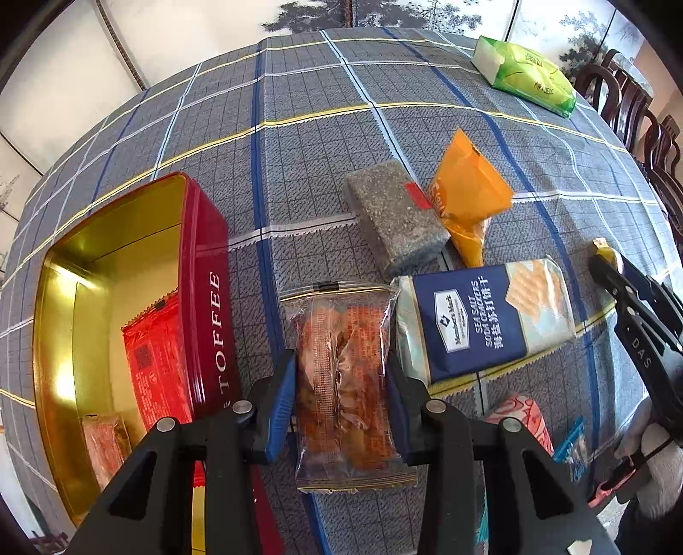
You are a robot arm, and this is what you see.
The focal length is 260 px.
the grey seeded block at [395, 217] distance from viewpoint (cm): 12.5
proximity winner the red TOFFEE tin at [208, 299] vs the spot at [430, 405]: spot at [430, 405]
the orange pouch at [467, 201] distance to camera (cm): 12.0
